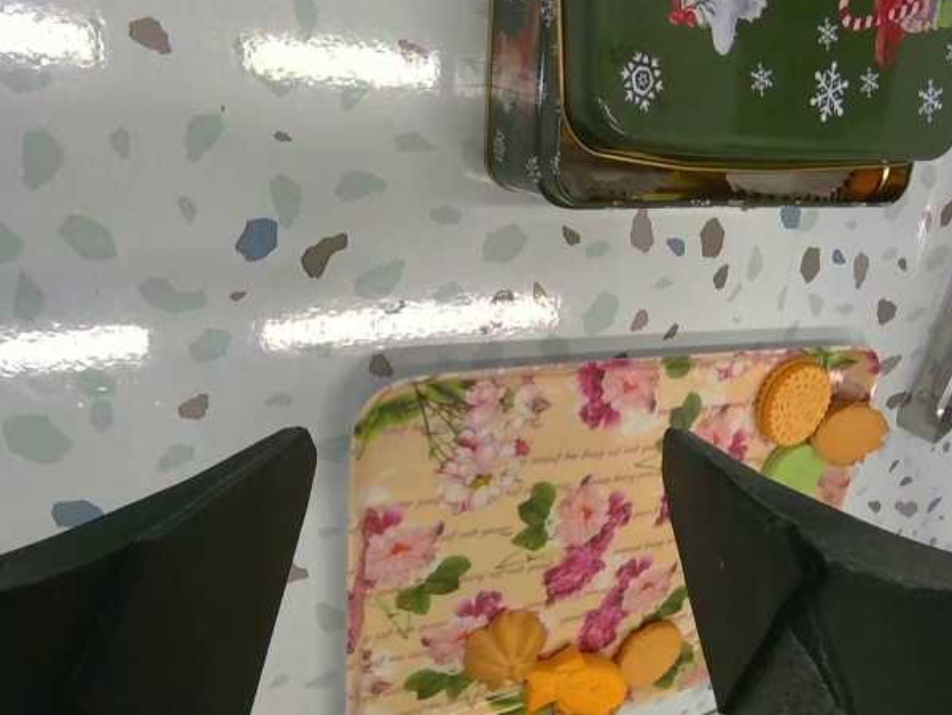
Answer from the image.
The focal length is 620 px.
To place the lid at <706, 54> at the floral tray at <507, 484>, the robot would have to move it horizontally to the left in the image.
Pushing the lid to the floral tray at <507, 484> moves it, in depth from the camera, farther
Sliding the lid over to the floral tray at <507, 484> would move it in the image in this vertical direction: down.
